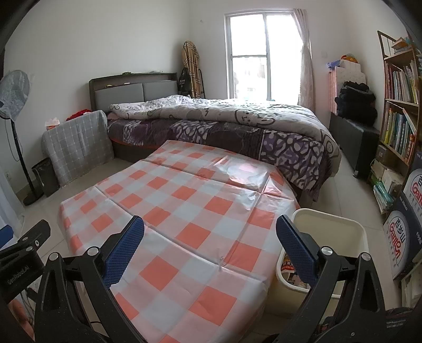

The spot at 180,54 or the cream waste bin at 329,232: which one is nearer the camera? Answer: Between the cream waste bin at 329,232 and the spot at 180,54, the nearer to the camera turns out to be the cream waste bin at 329,232.
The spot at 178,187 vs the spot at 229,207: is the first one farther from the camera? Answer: yes
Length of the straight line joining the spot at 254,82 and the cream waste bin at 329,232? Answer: Measured in 3D, the distance from the spot at 254,82 to the cream waste bin at 329,232 is 270.4 centimeters.
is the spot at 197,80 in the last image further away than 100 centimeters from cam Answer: yes
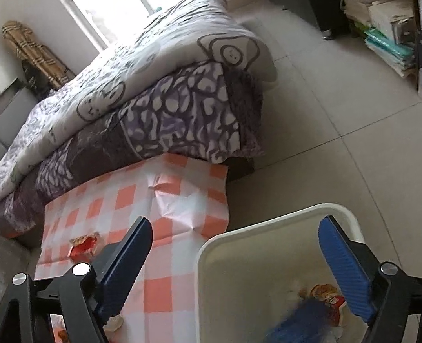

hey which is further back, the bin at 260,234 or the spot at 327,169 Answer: When the bin at 260,234 and the spot at 327,169 are compared by camera distance, the farther is the spot at 327,169.
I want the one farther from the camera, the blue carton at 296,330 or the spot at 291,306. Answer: Between the blue carton at 296,330 and the spot at 291,306, the object deeper in the scene is the spot at 291,306.
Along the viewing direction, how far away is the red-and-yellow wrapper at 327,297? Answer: Looking through the camera, the red-and-yellow wrapper at 327,297 is about 35.6 centimeters away.
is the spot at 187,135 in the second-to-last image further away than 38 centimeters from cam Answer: yes
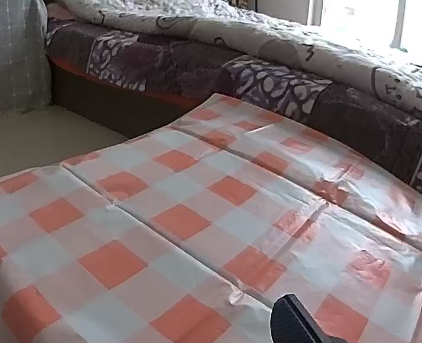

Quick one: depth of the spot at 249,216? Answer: The z-distance from the camera to the spot at 249,216 is 47.5 centimeters.
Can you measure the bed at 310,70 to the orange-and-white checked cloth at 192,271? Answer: The 3D distance between the bed at 310,70 and the orange-and-white checked cloth at 192,271 comes to 67.1 centimeters.
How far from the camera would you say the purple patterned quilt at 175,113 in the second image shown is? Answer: The distance from the camera to the purple patterned quilt at 175,113 in the second image shown comes out to 50.7 centimeters.
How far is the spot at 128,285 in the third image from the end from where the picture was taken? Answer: The spot at 128,285 in the third image from the end appears at a camera distance of 20.5 centimeters.
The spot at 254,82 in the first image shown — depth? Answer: The spot at 254,82 in the first image shown is at a depth of 238.8 centimeters.
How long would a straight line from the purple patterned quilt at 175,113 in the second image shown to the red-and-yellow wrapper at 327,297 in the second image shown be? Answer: The purple patterned quilt at 175,113 in the second image shown and the red-and-yellow wrapper at 327,297 in the second image shown sit about 47.6 centimeters from each other.
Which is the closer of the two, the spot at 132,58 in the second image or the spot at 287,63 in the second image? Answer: Of the spot at 132,58 in the second image and the spot at 287,63 in the second image, the lower depth value goes to the spot at 132,58 in the second image.
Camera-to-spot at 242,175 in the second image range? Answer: Looking through the camera, the spot at 242,175 in the second image is about 71.7 centimeters away.
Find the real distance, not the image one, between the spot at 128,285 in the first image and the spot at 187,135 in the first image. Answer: The segment joining the spot at 128,285 in the first image and the spot at 187,135 in the first image has a length of 73.1 centimeters.
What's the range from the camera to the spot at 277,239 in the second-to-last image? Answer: Relative to the camera, the spot at 277,239 in the second-to-last image sits at a depth of 31.5 centimeters.
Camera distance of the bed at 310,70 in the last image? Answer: The bed at 310,70 in the last image appears at a camera distance of 87.1 centimeters.
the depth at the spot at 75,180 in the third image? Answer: The photo places the spot at 75,180 in the third image at a depth of 48.7 centimeters.
